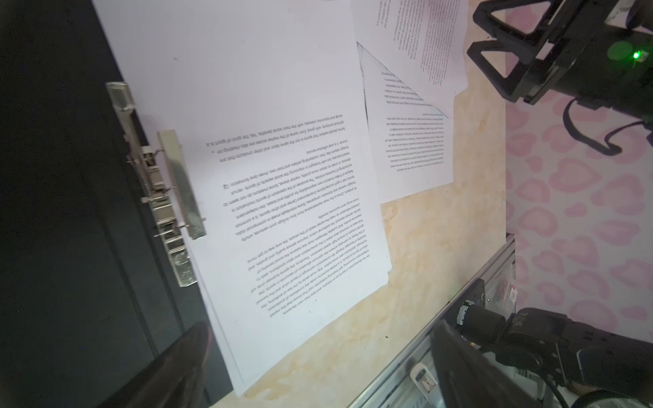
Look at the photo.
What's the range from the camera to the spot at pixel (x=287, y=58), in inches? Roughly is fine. 8
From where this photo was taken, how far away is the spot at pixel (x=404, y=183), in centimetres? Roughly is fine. 32
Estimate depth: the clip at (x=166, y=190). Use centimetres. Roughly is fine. 16
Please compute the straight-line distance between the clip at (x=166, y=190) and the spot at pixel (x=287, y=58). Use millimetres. 145
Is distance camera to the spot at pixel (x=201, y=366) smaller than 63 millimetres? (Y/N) N
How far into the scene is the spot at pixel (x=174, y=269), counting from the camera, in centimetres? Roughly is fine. 17
